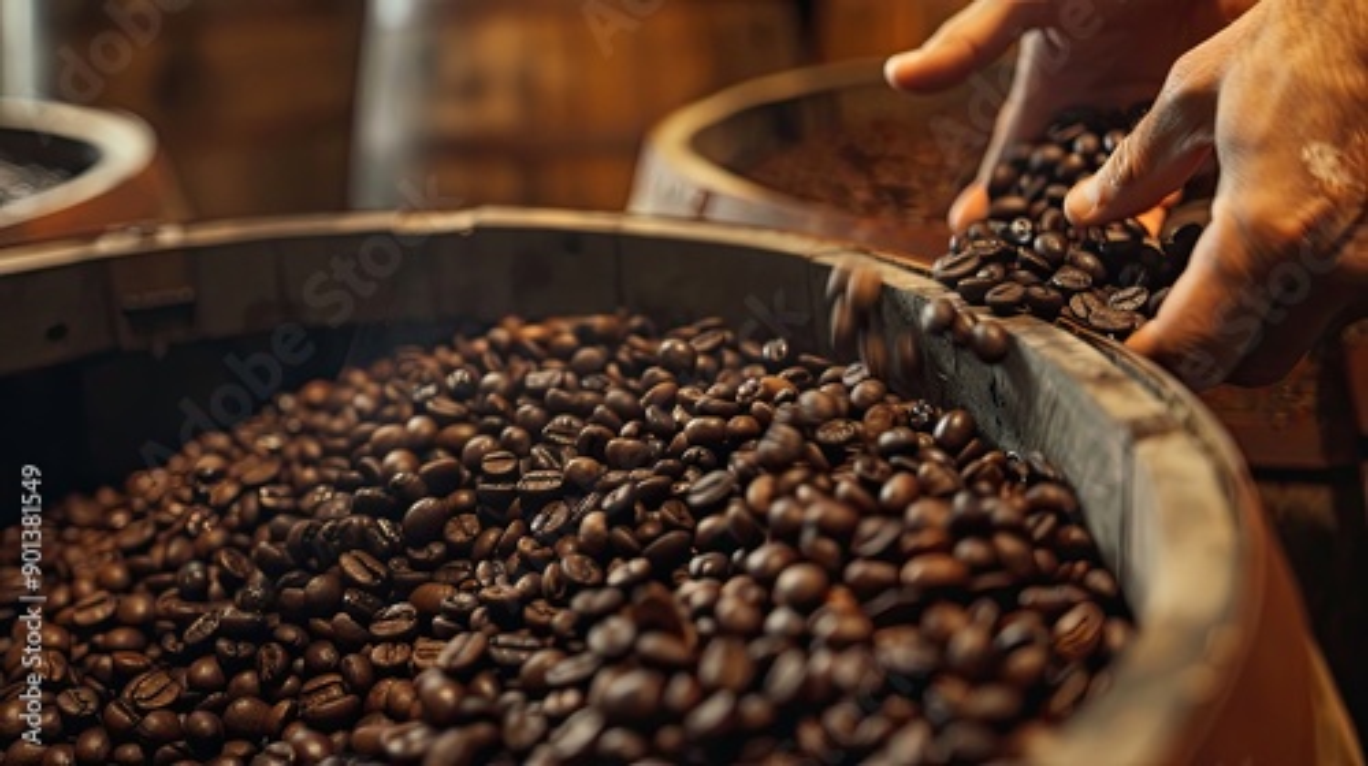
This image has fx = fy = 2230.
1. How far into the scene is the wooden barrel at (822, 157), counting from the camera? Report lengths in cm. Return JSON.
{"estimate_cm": 111.2}
